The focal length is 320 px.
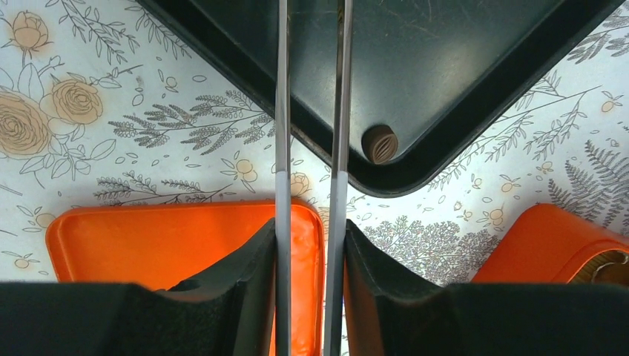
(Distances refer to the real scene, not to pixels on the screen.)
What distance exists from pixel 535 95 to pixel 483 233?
0.114 metres

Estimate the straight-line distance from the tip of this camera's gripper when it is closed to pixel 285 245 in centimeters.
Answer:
3.4

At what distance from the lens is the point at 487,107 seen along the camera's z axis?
0.200 metres

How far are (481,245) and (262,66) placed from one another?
8.88 inches

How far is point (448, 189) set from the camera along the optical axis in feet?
0.798

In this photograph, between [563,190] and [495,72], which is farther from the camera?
[563,190]

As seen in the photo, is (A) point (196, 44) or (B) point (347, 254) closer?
(B) point (347, 254)

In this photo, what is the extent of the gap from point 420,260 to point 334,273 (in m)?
0.176

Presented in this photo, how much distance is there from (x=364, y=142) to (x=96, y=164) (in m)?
0.174

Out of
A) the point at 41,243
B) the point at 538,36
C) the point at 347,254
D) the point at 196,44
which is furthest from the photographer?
the point at 41,243

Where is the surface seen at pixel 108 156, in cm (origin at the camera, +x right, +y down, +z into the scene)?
(-13.2, -1.6, 20.1)

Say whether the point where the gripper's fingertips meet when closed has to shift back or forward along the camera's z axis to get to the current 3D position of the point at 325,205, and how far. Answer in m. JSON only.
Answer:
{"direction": "forward", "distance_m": 0.086}

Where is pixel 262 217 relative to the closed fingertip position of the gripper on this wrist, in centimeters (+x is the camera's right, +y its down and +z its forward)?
(-3.6, 0.7, 8.0)

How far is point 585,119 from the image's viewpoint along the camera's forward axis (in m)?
0.234

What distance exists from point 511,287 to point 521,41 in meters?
0.225

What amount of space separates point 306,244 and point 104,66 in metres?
0.172

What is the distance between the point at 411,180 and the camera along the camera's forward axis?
21.4 cm

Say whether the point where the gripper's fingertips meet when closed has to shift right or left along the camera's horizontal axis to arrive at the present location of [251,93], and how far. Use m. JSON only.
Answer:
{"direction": "left", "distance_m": 0.033}

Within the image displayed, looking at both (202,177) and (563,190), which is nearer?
(202,177)

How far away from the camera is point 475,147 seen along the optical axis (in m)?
0.231

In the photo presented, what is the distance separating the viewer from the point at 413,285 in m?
0.073

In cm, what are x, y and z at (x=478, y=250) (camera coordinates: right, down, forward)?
(13.9, 5.9, 27.1)

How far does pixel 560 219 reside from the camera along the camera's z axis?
9.47 inches

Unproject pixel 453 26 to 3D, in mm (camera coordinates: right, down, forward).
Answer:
(84, -95, 194)

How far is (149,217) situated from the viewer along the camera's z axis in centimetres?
21.9

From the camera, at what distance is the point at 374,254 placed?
0.322 feet

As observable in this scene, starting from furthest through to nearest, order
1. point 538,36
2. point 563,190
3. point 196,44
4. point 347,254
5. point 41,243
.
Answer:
point 563,190
point 41,243
point 538,36
point 196,44
point 347,254
